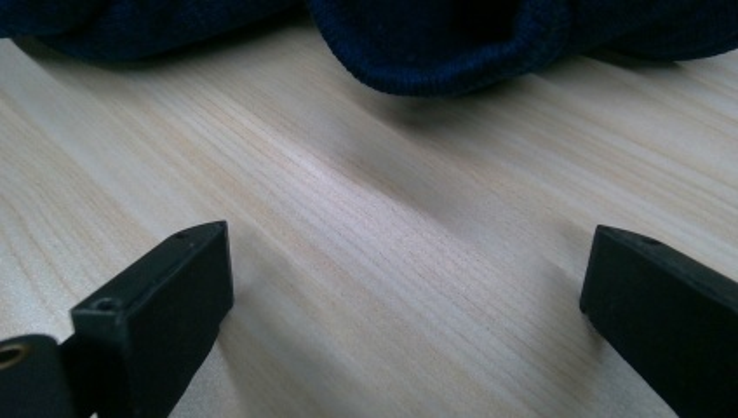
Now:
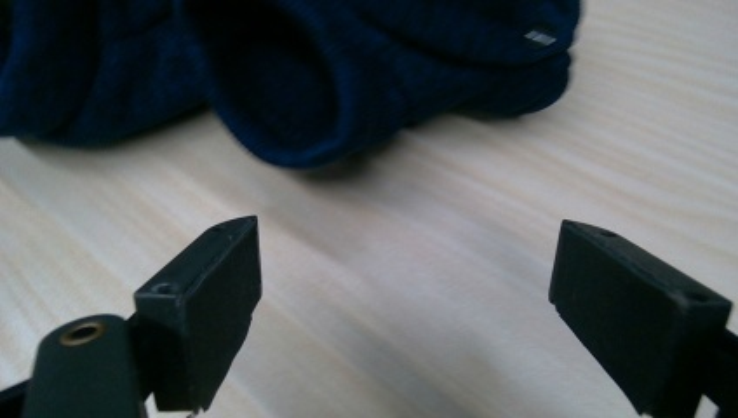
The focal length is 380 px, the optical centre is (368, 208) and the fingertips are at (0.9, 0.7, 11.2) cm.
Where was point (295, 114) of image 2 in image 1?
[406, 28]
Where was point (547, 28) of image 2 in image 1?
out of view
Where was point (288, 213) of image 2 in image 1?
[381, 165]
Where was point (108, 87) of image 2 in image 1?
out of view
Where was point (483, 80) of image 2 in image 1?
[664, 0]
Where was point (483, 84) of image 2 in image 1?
[663, 6]
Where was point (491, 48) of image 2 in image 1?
out of view
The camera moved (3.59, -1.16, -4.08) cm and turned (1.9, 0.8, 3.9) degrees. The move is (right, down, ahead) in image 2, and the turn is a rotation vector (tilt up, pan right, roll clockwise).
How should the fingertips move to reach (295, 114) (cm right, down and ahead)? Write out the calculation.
Match in image 1: (406, 28)
Lens distortion: small
Corrected for the turn = (406, 28) rotated by (-1.9, -0.8, -3.9) degrees = (388, 41)
Parallax in x = 388 − 295 = 93 px
Pixels from centre = 388 − 368 = 20 px
Depth = (focal length × move right − pixels from centre × move ahead) / parallax = (380 × 3.59 − 20 × (-4.08)) / 93 = (1364.2 − (-81.6)) / 93 = 1445.8 / 93 = 15.5 cm
Right of the camera = (x − centre x) × depth / focal length = (295 − 368) × 15.5 / 380 = -3.0 cm
Down from the camera = (y − centre y) × depth / focal length = (114 − 208) × 15.5 / 380 = -3.8 cm
From the fingertips = (right, down, depth) − fingertips = (-3.0, -3.8, 15.5) − (0.9, 0.7, 11.2) = (-3.9, -4.5, 4.3) cm
Would closing now pinch that exact spot? no
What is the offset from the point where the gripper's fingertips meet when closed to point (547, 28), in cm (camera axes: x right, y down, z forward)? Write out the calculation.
Match in image 1: out of view, so can't triangulate
Depth by eye ≈ 15.1 cm
Right of the camera = (x − centre x) × depth / focal length = (547 − 368) × 15.1 / 380 = 7.1 cm
Down from the camera = (y − centre y) × depth / focal length = (28 − 208) × 15.1 / 380 = -7.2 cm
From the fingertips = (right, down, depth) − fingertips = (7.1, -7.2, 15.1) − (0.9, 0.7, 11.2) = (6.2, -7.9, 3.9) cm
Would closing now pinch that exact spot? no
